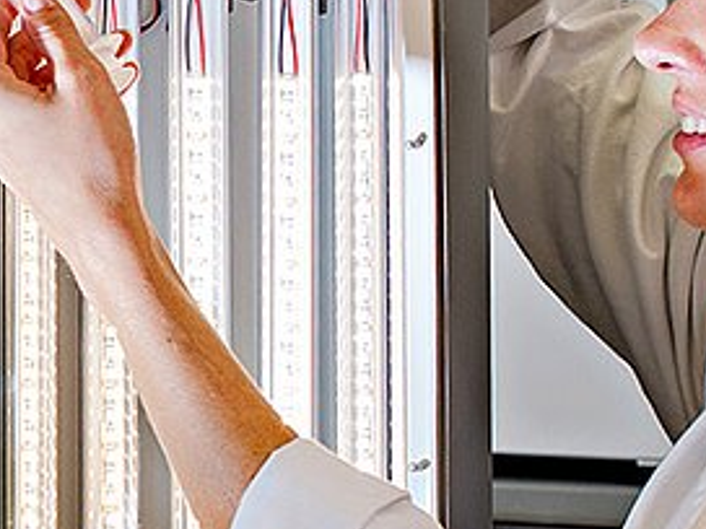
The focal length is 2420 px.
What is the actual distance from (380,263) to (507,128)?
0.37 metres

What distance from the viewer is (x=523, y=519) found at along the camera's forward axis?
3.32 m

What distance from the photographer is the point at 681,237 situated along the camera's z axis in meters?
1.71

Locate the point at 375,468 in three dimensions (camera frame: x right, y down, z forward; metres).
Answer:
(0.01, 0.12, 1.37)

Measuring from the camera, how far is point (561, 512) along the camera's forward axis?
330 centimetres

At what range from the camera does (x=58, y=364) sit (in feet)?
4.54

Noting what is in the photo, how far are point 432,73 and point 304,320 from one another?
16 cm

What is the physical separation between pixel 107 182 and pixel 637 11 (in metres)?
0.66

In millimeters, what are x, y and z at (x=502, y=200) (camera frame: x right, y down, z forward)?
(108, -46, 1749)

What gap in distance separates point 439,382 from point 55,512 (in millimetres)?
231

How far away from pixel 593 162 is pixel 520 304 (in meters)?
1.60

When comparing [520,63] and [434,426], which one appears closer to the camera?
[434,426]

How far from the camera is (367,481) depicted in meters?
1.20

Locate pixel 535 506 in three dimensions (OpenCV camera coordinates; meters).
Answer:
(0.25, 0.33, 3.31)

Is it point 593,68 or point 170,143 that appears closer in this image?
point 170,143

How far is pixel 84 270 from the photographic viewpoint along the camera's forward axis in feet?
4.09

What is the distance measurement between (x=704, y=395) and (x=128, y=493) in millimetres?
542

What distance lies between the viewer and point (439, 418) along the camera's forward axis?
1.36m

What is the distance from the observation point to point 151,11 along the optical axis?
138 cm

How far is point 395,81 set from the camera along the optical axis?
4.47 feet

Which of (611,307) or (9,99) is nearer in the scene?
(9,99)
